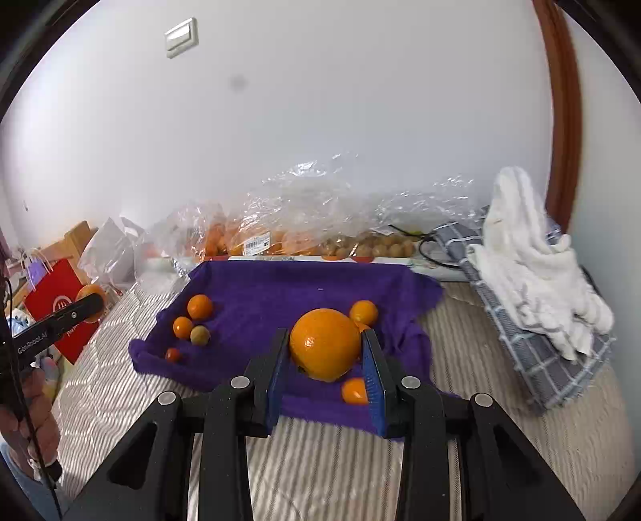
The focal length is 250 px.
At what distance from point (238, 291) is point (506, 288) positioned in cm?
37.3

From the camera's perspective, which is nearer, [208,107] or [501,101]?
[501,101]

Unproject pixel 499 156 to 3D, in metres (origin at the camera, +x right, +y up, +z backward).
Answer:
(0.343, 0.230, -0.357)

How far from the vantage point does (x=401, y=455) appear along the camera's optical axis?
167 mm

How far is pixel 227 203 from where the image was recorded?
1.563ft

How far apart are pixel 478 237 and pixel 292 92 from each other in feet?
1.306

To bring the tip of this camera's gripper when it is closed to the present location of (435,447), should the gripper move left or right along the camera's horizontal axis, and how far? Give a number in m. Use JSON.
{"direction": "right", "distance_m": 0.028}

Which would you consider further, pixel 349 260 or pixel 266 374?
pixel 349 260

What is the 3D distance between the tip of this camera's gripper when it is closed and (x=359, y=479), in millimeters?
144

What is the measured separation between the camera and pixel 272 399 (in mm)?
75

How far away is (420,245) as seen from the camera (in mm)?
384

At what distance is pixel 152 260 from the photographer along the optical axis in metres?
0.452

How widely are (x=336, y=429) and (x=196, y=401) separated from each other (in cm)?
17.3

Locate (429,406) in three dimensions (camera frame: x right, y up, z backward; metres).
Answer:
(0.033, -0.042, -0.065)

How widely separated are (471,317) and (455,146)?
31.0 centimetres

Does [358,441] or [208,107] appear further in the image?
[208,107]

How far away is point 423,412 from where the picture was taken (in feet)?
0.204

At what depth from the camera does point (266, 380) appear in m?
0.080

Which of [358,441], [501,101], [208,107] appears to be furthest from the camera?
[208,107]

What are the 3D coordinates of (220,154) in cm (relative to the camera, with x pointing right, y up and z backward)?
(-21.9, 24.9, -44.2)

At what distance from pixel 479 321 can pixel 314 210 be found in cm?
31.3

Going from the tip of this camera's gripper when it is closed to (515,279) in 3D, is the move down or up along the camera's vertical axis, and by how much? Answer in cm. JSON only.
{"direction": "up", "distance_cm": 2.9}

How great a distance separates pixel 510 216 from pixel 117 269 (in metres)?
0.837

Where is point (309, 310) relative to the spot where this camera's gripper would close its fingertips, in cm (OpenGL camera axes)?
(-2.2, -1.3, -19.4)

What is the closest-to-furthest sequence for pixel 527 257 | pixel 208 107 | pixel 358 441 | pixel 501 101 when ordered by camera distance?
pixel 358 441 → pixel 527 257 → pixel 501 101 → pixel 208 107

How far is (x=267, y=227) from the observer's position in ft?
1.434

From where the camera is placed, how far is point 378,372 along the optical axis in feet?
0.276
